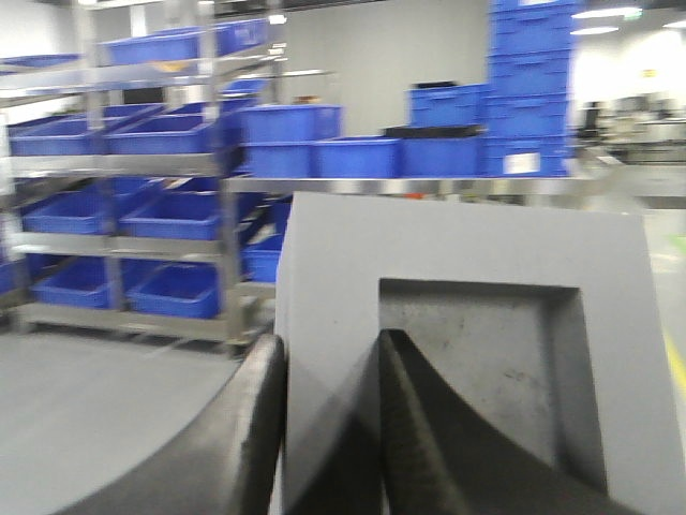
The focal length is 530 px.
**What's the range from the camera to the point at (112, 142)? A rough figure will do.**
roughly 9 feet

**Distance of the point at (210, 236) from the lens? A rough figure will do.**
roughly 8 feet

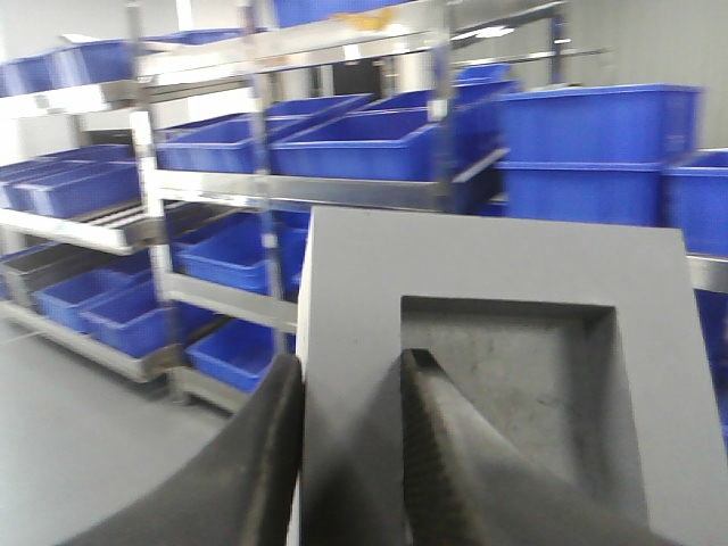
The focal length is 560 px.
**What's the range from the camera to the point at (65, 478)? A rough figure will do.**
roughly 7 feet

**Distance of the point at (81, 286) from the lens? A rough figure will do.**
roughly 10 feet

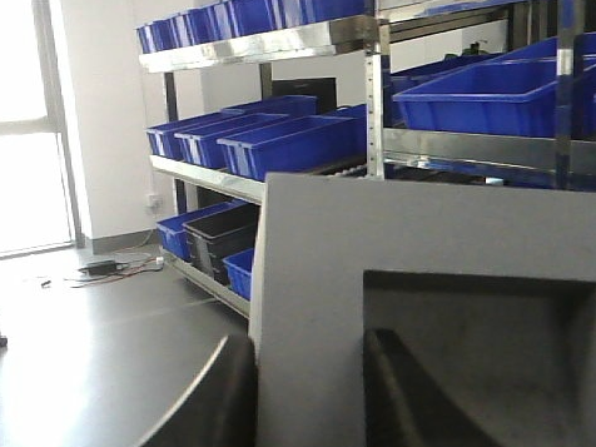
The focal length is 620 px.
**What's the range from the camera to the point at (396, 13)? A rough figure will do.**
roughly 6 feet

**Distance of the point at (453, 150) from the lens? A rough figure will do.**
roughly 5 feet

